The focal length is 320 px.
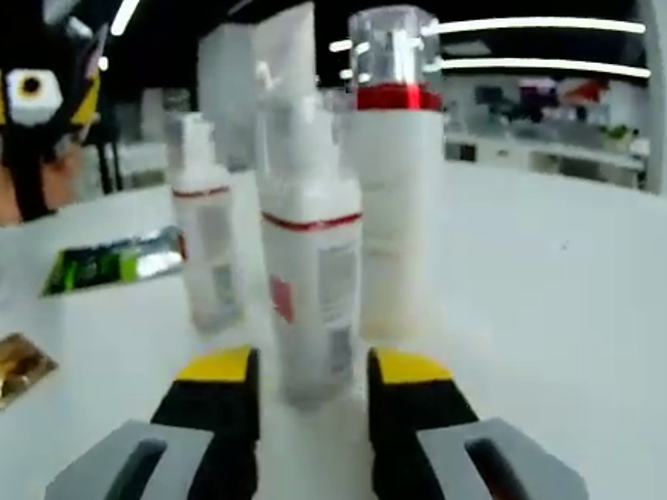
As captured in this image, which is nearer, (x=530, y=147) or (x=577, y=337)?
(x=577, y=337)

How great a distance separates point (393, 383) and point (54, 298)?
0.262m

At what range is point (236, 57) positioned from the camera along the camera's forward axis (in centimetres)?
374.0

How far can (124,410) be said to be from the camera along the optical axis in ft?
0.375

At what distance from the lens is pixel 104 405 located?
0.113 meters

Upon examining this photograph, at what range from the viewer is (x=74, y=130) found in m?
0.179

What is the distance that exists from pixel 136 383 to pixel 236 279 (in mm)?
84

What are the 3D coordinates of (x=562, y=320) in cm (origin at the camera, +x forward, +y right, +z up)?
(17.2, 15.0, -5.1)

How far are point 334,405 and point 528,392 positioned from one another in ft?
0.305

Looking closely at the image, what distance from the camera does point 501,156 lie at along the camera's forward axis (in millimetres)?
1941

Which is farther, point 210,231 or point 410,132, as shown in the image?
point 210,231

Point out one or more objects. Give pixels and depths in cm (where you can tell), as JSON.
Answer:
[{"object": "smaller pump bottle", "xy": [204, 242], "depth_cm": 15.9}, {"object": "clear cap", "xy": [395, 48]}, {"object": "white tube", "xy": [286, 49], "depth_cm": 15.9}, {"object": "white bench", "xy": [595, 301]}]

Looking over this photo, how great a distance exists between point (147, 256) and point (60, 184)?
114mm

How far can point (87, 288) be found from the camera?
0.211m

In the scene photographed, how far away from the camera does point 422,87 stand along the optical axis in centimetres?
12.3

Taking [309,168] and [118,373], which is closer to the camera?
[309,168]

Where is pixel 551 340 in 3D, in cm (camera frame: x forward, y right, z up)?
(15.7, 12.9, -5.8)

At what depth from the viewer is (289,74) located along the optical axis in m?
0.163
